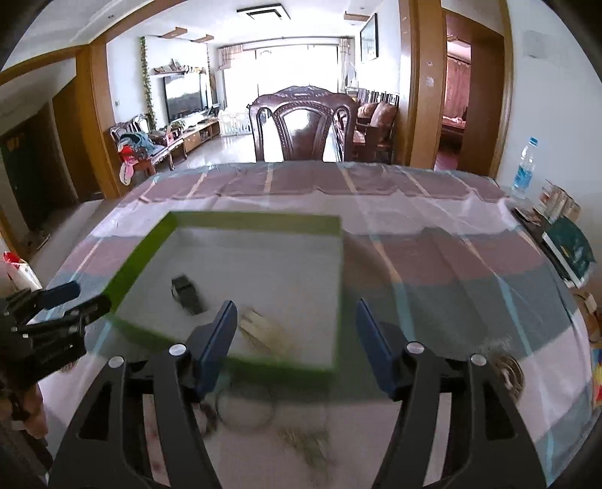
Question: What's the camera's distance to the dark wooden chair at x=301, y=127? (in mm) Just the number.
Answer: 866

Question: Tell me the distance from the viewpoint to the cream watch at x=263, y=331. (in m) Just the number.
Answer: 0.201

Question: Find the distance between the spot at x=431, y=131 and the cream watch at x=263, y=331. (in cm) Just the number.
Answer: 222.5

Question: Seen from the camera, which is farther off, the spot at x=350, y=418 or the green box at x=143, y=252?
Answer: green box at x=143, y=252

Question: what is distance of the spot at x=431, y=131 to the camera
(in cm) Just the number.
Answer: 167.1

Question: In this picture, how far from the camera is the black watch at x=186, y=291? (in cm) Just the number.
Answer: 25.5

